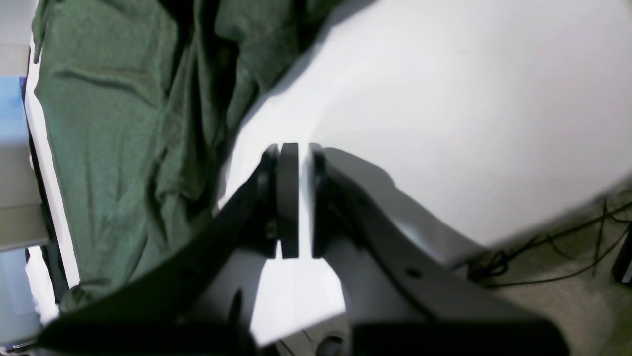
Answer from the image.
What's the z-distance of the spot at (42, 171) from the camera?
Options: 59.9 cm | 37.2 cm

59.9 cm

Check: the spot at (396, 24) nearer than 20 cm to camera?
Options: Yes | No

Yes

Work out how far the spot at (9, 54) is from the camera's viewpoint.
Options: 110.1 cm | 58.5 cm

58.5 cm

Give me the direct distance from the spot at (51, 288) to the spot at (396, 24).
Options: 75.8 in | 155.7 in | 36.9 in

36.9 in

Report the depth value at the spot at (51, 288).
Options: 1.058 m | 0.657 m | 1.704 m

0.657 m

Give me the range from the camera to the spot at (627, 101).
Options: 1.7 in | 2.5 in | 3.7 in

2.5 in

